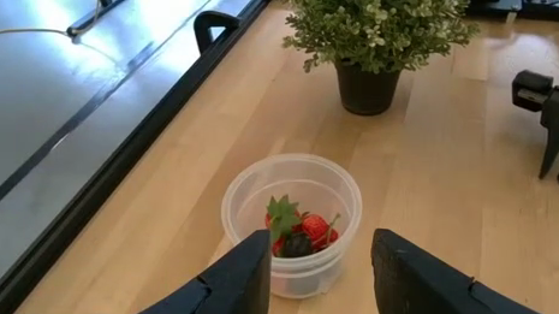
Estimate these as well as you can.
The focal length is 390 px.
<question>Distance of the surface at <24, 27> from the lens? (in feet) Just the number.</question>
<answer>8.9</answer>
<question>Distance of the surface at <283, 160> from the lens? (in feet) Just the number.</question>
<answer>1.1</answer>
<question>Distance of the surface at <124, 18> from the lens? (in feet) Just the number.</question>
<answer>8.9</answer>
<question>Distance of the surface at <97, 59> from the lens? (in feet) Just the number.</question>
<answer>7.7</answer>
